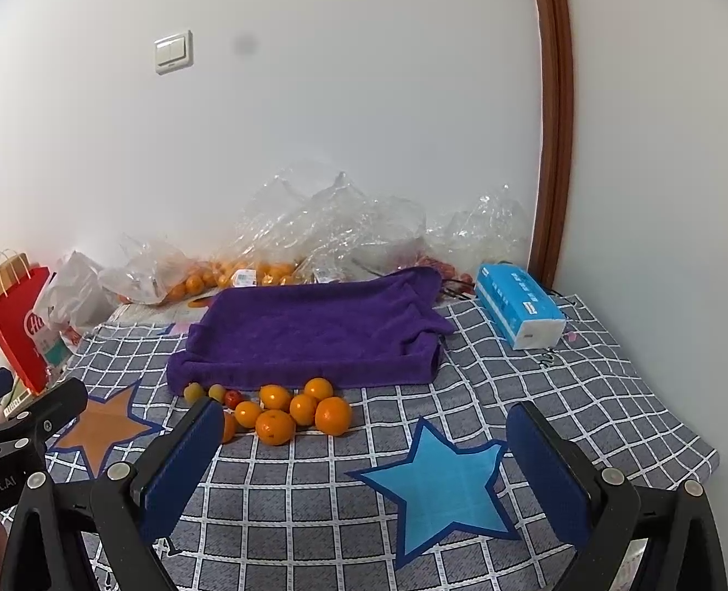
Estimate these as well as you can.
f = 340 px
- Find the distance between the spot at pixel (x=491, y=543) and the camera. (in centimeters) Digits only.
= 22.2
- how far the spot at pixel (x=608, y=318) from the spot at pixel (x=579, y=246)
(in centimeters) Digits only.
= 17.1
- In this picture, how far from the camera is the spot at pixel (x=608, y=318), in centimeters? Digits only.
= 51.2
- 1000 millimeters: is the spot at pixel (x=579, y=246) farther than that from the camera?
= No
